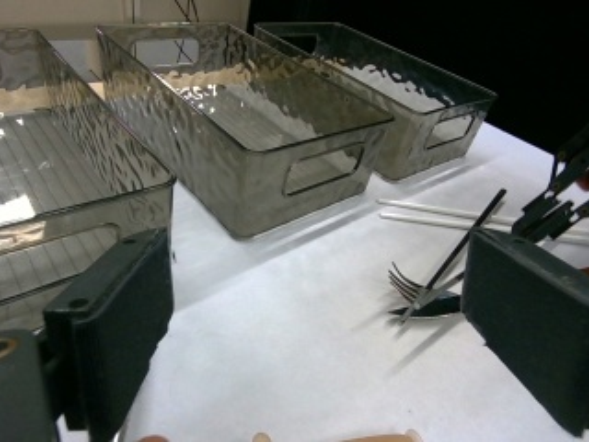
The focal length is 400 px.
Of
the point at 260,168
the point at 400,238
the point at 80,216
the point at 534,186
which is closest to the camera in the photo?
the point at 80,216

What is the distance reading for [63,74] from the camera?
31.2 cm

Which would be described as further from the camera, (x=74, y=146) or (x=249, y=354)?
(x=74, y=146)

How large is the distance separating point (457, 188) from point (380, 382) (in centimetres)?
25.9

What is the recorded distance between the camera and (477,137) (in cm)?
53.7

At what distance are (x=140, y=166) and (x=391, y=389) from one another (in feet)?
0.65

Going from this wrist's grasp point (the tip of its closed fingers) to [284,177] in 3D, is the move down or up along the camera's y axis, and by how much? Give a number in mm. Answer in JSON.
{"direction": "up", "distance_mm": 38}

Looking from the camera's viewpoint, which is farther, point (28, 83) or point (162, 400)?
point (28, 83)

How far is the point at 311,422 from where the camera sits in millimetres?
201

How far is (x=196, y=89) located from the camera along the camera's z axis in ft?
1.59

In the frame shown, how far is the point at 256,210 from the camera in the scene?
0.28m

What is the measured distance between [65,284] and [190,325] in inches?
2.78

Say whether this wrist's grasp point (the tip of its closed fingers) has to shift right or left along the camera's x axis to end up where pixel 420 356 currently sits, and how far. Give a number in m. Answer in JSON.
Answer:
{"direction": "right", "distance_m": 0.070}

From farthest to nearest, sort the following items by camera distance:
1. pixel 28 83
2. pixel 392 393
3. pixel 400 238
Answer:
1. pixel 28 83
2. pixel 400 238
3. pixel 392 393

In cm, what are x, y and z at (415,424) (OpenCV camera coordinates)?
(6.4, 10.8, 21.2)

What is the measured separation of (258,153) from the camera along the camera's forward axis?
0.820 ft

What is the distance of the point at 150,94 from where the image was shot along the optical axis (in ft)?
1.09

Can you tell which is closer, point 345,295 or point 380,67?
point 345,295

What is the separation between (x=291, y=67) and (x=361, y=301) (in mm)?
257

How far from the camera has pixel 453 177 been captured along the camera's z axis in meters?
0.44

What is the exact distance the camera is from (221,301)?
0.25 m

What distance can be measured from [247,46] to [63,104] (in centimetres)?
21.3

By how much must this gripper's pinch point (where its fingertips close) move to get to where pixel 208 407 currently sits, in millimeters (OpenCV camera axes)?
(-50, 86, 84)

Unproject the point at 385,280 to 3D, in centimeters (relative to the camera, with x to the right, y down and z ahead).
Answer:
(6.6, 4.4, 29.3)

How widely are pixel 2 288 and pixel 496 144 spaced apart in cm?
54.9

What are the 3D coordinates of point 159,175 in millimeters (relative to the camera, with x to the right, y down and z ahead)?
(-77, -26, 227)

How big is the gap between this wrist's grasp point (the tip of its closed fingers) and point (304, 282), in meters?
0.17
